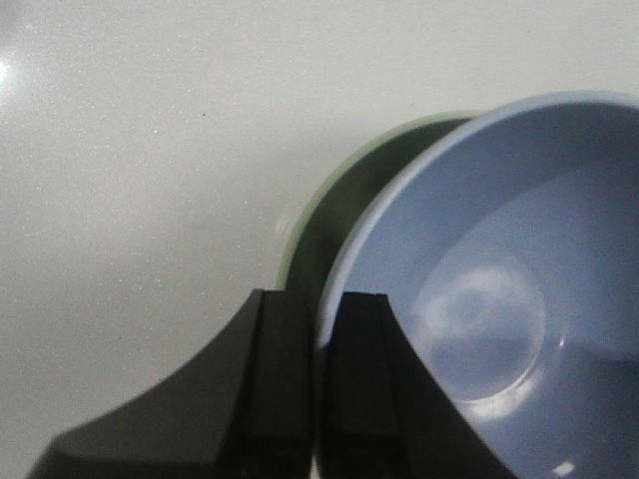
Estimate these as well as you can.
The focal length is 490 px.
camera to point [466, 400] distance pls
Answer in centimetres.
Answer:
16.5 centimetres.
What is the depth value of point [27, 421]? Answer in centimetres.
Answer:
19.0 centimetres.
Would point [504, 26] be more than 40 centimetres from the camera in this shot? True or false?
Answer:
False.
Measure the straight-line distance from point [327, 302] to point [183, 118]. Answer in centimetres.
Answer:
12.7 centimetres.
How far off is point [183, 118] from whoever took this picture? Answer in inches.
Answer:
8.0 inches.
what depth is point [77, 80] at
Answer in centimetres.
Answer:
19.7 centimetres.
